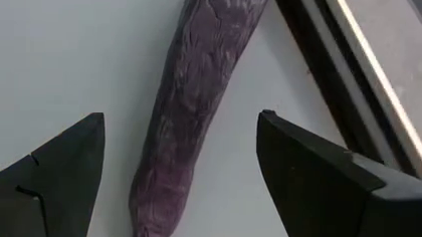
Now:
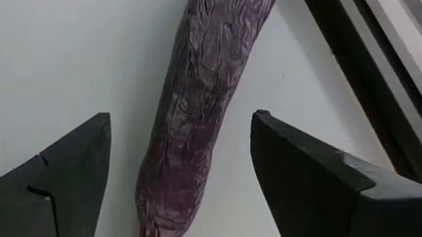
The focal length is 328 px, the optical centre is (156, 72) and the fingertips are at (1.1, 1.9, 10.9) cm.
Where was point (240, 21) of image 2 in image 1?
[221, 52]
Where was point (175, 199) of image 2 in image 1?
[162, 206]
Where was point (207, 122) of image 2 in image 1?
[190, 140]
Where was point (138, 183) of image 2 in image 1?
[131, 192]
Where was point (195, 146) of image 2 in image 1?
[180, 161]
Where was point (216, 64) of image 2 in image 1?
[199, 91]
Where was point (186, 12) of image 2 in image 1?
[174, 40]
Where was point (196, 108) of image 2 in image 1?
[181, 129]
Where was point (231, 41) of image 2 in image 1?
[212, 70]
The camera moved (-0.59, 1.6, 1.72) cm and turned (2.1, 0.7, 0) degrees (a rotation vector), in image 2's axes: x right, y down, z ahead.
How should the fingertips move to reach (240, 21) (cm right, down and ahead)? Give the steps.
In image 1: (221, 52)
Lens distortion: small
Corrected for the turn = (221, 52) rotated by (-2.1, -0.7, 0) degrees = (217, 64)
Parallax in y = 64 − 21 = 43 px
Pixels from centre = 64 − 72 = -8 px
Depth = (focal length × move down − pixels from centre × move ahead) ÷ parallax = (328 × 1.6 − (-8) × 1.72) ÷ 43 = (524.8 − (-13.76)) ÷ 43 = 538.56 ÷ 43 = 12.5 cm
Right of the camera = (x − centre x) × depth ÷ focal length = (240 − 156) × 12.5 ÷ 328 = 3.2 cm
Down from the camera = (y − centre y) × depth ÷ focal length = (21 − 72) × 12.5 ÷ 328 = -1.9 cm
Offset = (right, down, depth) − fingertips = (3.2, -1.9, 12.5) − (1.1, 1.9, 10.9) = (2.1, -3.8, 1.6) cm
Between the fingers? no
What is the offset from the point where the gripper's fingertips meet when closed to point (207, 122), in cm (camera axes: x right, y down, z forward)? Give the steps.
In image 1: (190, 140)
Lens distortion: small
Corrected for the turn = (190, 140) rotated by (-2.1, -0.7, 0) degrees = (186, 153)
Parallax in y = 153 − 122 = 31 px
Pixels from centre = 153 − 72 = 81 px
Depth = (focal length × move down − pixels from centre × move ahead) ÷ parallax = (328 × 1.6 − 81 × 1.72) ÷ 31 = (524.8 − 139.32) ÷ 31 = 385.48 ÷ 31 = 12.4 cm
Right of the camera = (x − centre x) × depth ÷ focal length = (207 − 156) × 12.4 ÷ 328 = 1.9 cm
Down from the camera = (y − centre y) × depth ÷ focal length = (122 − 72) × 12.4 ÷ 328 = 1.9 cm
Offset = (right, down, depth) − fingertips = (1.9, 1.9, 12.4) − (1.1, 1.9, 10.9) = (0.8, 0.0, 1.5) cm
Between the fingers? maybe
